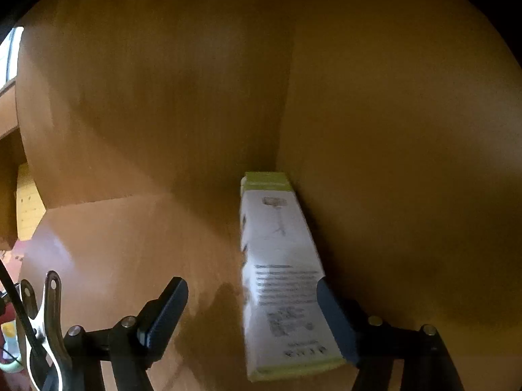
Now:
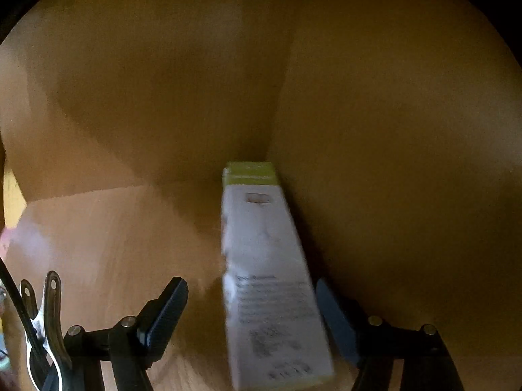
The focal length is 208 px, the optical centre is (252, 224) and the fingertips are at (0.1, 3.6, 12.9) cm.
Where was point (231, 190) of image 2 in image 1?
[248, 194]
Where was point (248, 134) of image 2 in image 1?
[259, 144]
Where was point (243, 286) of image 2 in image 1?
[261, 273]
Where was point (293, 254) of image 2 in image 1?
[307, 248]
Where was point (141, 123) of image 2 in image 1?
[158, 134]
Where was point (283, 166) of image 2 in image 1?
[293, 172]
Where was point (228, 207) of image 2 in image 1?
[247, 208]
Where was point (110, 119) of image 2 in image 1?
[128, 129]
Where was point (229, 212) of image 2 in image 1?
[247, 212]
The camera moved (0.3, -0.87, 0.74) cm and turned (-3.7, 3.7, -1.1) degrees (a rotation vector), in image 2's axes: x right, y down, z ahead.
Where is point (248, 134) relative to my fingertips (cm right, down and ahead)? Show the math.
In image 1: (259, 144)
Lens distortion: small
Without the rotation = (259, 144) rotated by (3.7, -3.7, 1.1) degrees = (247, 128)
Disparity in y = 128 - 134 = -6 px, too small to triangulate
Depth by eye: about 23.7 cm
Right of the camera: about -0.5 cm
Down from the camera: about -10.9 cm
From the fingertips = (right, down, depth) - fingertips = (-0.5, -10.9, 23.7) - (0.1, 3.6, 12.9) = (-0.6, -14.5, 10.8) cm
Between the fingers? no
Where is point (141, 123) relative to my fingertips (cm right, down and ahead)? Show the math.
In image 1: (158, 134)
Lens distortion: too large to triangulate
Depth by eye: about 18.9 cm
Right of the camera: about -12.5 cm
Down from the camera: about -11.2 cm
From the fingertips = (right, down, depth) - fingertips = (-12.5, -11.2, 18.9) - (0.1, 3.6, 12.9) = (-12.6, -14.8, 6.0) cm
Between the fingers? no
